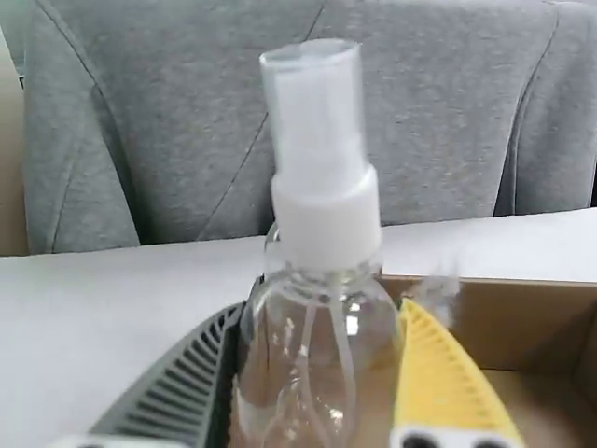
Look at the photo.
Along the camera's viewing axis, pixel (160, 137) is 33.2 cm out.
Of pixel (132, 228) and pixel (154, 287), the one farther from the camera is pixel (132, 228).
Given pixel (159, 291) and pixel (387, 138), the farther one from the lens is pixel (387, 138).
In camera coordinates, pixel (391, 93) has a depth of 33.0 cm.
